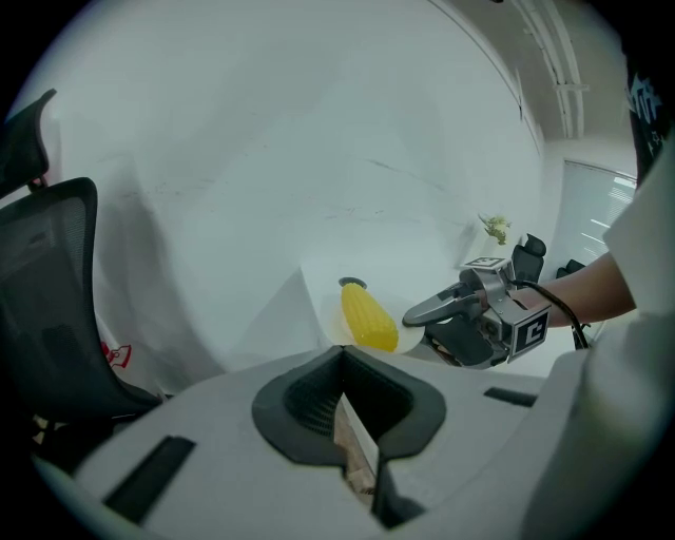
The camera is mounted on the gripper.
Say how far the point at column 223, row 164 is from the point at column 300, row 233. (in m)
0.255 meters.
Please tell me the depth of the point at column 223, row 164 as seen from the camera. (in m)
0.279 meters.
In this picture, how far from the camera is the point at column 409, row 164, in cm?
42.4 centimeters.
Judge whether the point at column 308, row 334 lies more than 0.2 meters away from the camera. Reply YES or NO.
YES.
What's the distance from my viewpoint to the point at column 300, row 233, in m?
0.405 meters.
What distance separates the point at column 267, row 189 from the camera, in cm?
33.8 centimeters.
